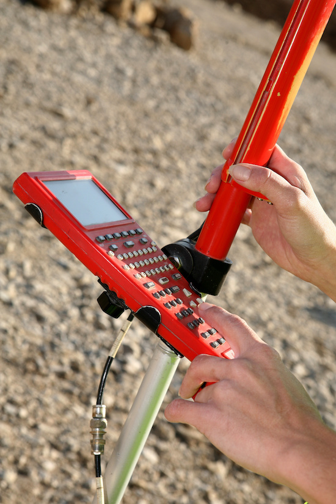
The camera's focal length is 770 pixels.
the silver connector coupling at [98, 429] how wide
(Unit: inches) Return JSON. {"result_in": 0.5}
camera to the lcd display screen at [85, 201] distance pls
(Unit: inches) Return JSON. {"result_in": 28.1}
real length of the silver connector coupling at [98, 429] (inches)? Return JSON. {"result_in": 1.7}
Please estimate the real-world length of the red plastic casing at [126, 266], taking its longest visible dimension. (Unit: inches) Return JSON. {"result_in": 9.3}
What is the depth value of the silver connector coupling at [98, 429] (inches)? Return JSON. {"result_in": 26.9}
